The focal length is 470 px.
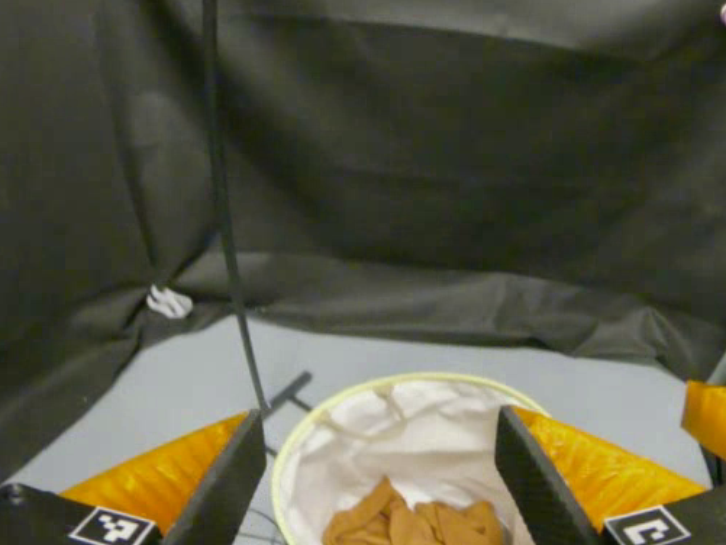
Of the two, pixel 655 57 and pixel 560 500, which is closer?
pixel 560 500

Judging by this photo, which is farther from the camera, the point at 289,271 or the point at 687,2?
the point at 289,271

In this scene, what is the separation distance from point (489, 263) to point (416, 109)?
17.14 inches

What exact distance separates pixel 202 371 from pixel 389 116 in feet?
2.614

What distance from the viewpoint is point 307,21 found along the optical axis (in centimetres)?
68.5

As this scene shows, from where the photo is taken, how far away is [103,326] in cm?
104.3

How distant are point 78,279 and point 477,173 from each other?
912 millimetres

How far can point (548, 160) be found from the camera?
0.807 m

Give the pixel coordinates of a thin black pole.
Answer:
(215, 125)

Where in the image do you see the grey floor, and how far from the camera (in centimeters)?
(187, 386), 105.2 centimeters

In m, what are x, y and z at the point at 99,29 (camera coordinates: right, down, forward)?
(-0.565, -0.541, 0.731)

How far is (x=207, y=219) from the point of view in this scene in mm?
1073

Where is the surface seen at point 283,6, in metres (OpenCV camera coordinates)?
(-0.146, -0.504, 0.668)

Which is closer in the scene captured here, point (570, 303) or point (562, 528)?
point (562, 528)

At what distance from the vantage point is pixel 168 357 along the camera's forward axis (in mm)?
1111

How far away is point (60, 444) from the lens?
870 millimetres

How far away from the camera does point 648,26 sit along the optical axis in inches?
22.71

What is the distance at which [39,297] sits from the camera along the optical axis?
2.809ft

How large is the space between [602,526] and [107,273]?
3.769 feet
